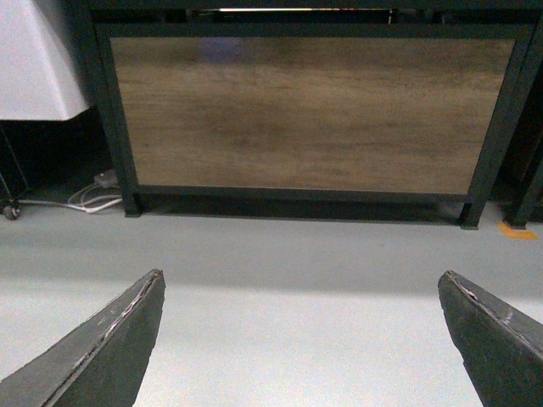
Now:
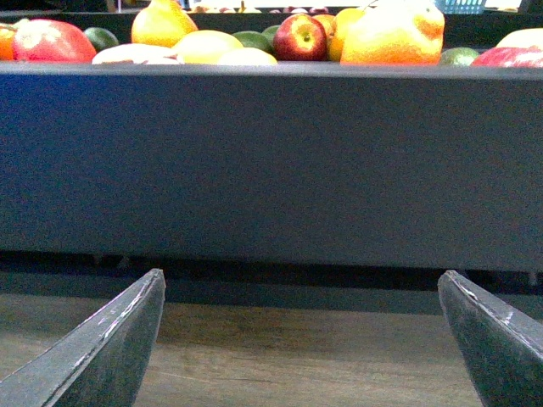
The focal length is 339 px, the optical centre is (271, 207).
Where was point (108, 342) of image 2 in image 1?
on the gripper
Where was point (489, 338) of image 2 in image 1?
on the gripper
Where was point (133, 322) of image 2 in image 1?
on the gripper
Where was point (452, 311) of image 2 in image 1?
on the gripper
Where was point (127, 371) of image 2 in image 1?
on the gripper
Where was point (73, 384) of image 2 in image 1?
on the gripper
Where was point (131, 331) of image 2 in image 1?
on the gripper
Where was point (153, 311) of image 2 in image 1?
on the gripper
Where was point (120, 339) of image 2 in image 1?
on the gripper
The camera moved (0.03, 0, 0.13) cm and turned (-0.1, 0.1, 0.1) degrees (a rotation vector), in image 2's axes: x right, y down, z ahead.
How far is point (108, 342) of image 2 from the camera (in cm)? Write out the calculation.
Same point in image 1: it moves with the camera, so can't triangulate
Depth ≈ 7.0 cm
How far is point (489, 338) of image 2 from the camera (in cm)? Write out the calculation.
Same point in image 1: it moves with the camera, so can't triangulate
Depth ≈ 8.0 cm
